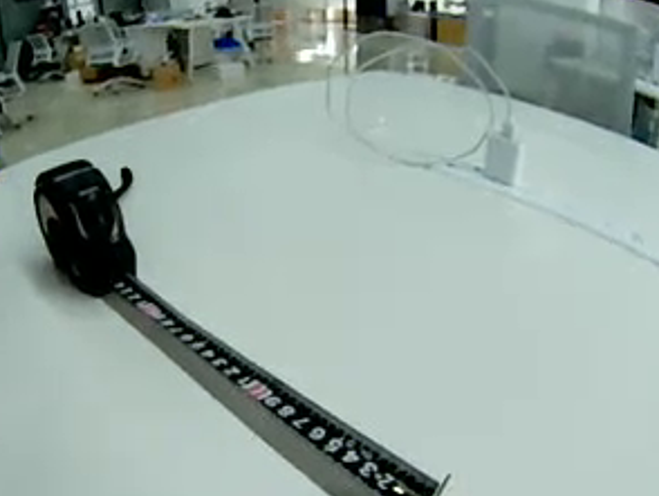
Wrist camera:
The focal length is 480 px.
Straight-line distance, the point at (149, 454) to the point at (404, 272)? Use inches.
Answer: approx. 8.4 in
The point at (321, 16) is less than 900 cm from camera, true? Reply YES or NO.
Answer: YES
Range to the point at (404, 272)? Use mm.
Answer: approx. 339 mm
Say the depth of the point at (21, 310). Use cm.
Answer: approx. 27.8 cm
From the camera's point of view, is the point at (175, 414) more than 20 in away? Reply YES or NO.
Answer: NO
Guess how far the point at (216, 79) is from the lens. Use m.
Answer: approx. 4.386 m
